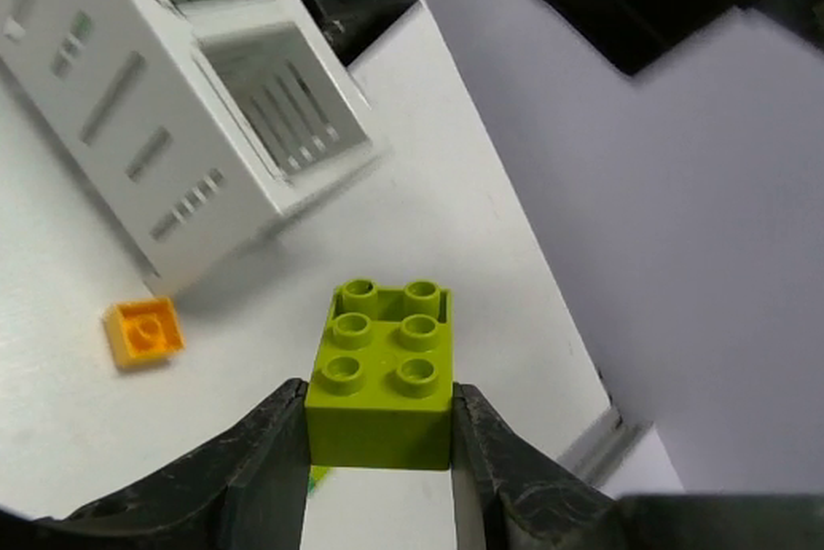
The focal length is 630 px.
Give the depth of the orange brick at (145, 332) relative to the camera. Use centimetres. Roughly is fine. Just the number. 35
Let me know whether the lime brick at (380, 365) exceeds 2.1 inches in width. no
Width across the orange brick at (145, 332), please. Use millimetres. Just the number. 38
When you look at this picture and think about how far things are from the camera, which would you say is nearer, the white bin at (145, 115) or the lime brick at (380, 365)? lime brick
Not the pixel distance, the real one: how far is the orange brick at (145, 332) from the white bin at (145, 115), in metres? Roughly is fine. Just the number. 0.12
